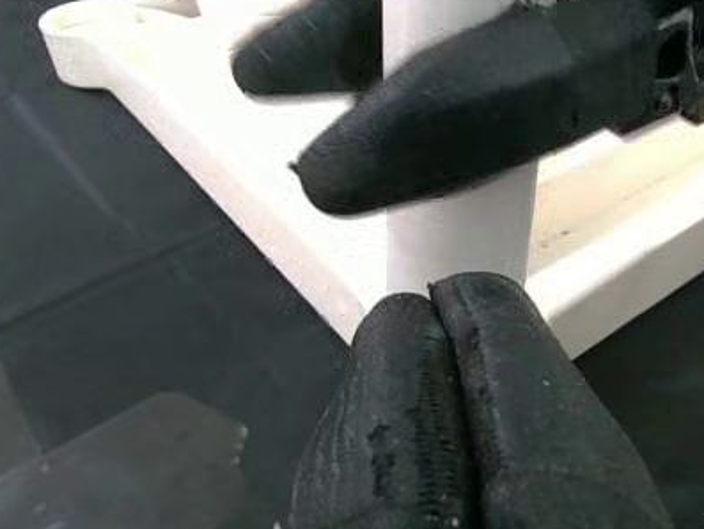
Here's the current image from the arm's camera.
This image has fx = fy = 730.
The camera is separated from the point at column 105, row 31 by 16.6in.
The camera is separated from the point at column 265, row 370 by 10.4in.
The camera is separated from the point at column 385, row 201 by 5.0in.
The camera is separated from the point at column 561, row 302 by 9.2in.
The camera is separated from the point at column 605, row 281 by 9.5in.
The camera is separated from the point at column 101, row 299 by 11.7in.
